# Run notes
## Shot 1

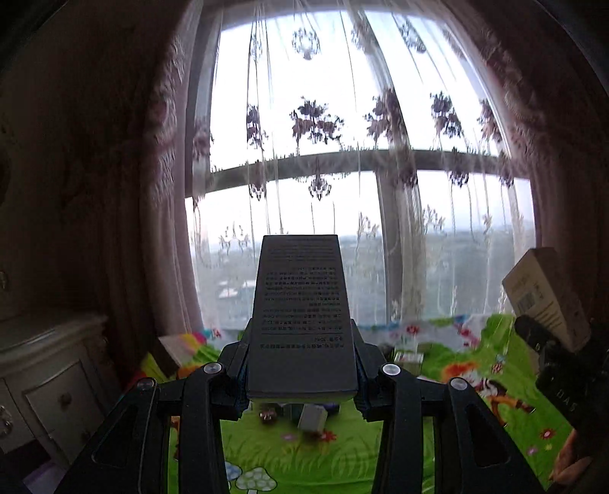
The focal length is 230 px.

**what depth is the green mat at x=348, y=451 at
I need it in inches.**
10.5 in

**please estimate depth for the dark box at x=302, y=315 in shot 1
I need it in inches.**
3.7 in

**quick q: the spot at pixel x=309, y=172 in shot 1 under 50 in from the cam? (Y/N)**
Y

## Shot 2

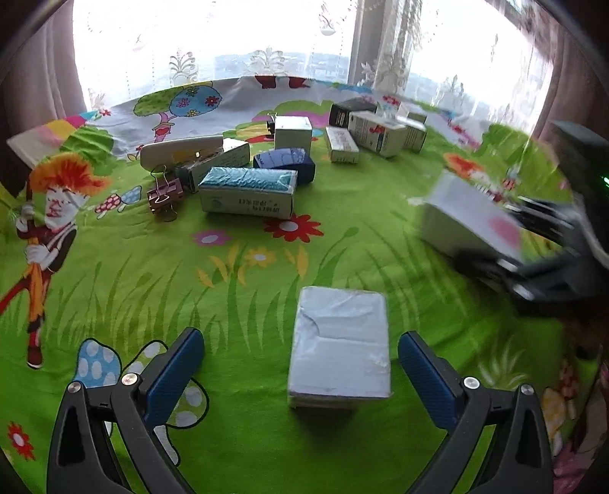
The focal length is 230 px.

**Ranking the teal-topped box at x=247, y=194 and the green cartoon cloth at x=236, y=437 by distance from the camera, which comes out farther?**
The teal-topped box

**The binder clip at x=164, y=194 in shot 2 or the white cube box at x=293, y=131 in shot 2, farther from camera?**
The white cube box

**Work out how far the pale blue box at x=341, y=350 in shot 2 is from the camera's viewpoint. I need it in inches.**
3.2 in

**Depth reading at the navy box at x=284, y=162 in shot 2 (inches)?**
7.4 in

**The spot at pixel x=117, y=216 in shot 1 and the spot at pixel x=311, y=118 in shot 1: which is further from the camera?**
The spot at pixel x=311, y=118 in shot 1

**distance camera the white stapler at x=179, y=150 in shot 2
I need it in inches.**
6.8 in

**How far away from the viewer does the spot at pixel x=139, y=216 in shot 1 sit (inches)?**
18.2 in

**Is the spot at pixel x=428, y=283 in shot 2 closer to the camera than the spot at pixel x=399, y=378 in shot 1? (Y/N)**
N

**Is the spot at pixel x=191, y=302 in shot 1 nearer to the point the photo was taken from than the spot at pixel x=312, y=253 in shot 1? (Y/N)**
N

